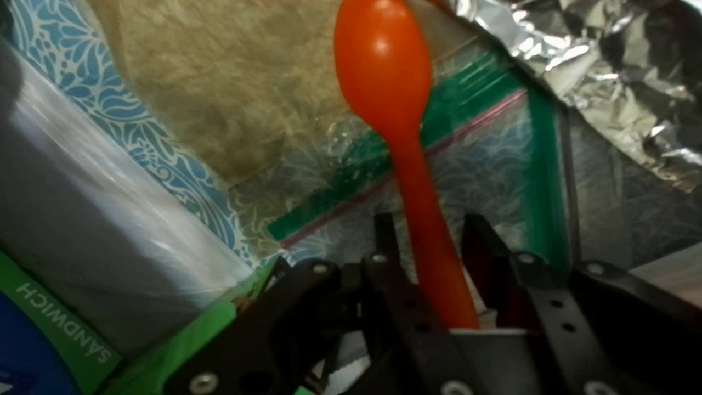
**If you measured from the camera, would pixel (486, 126) or pixel (169, 294) be closer?**
Pixel (486, 126)

**farther from camera: pixel (478, 90) or pixel (10, 226)?**
Pixel (10, 226)

**How far does pixel (181, 119) lie from the point of view of this shot?**
164 mm

**how far between pixel (169, 294) and pixel (478, 90)**
166 mm

**Can you estimate how far pixel (10, 226) is from pixel (486, 126)?**
217 mm

**Say the depth of pixel (9, 207).**
184 mm

**Say how far pixel (9, 207) is from pixel (181, 119).**
97 mm

